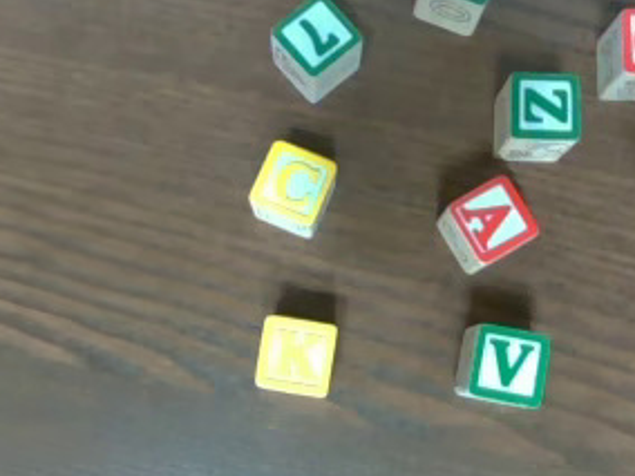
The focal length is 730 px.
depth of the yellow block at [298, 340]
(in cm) 30.0
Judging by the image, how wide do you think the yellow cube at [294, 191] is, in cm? 3.1
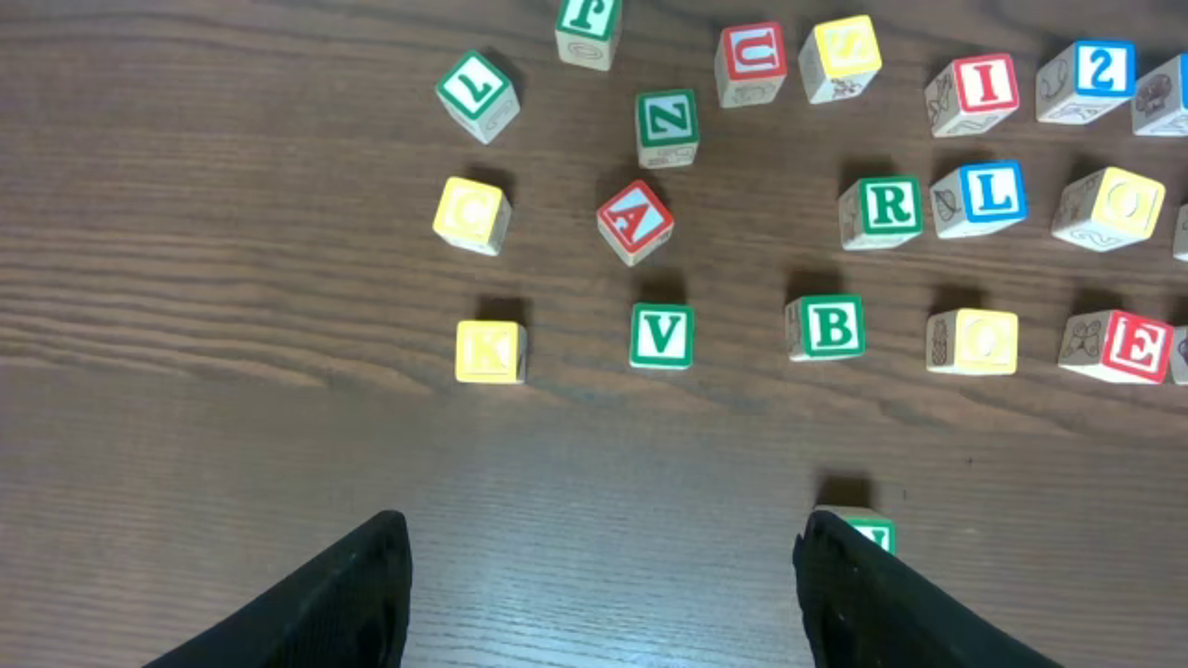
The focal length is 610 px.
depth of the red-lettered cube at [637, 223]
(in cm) 30.3
